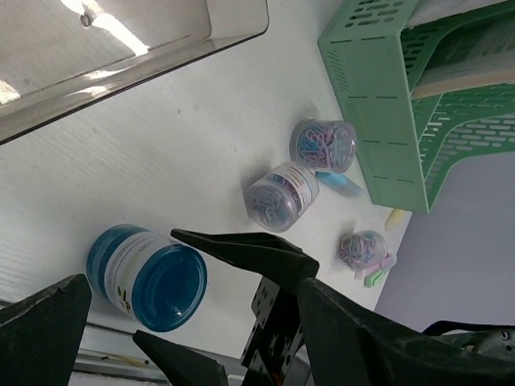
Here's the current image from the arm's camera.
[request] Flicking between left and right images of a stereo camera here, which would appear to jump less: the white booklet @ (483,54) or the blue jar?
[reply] the white booklet
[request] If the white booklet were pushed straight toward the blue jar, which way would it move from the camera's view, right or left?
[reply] left
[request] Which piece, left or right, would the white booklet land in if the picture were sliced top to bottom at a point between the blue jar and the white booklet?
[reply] right
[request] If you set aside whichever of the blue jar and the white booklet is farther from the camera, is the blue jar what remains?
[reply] yes
